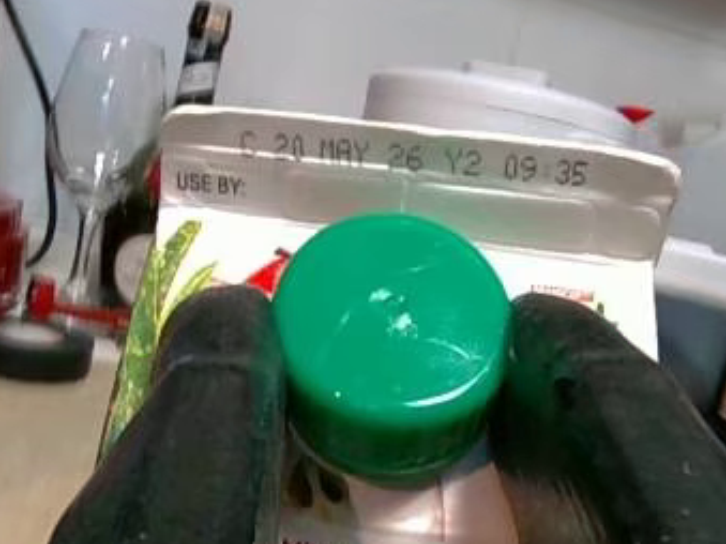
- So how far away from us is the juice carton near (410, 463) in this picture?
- About 9.6 cm.
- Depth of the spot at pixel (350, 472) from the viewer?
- About 9.9 cm.
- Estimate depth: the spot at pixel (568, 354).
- About 8.5 cm.
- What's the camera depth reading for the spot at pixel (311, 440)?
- About 9.7 cm.
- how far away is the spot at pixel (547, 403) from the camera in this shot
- About 8.3 cm.
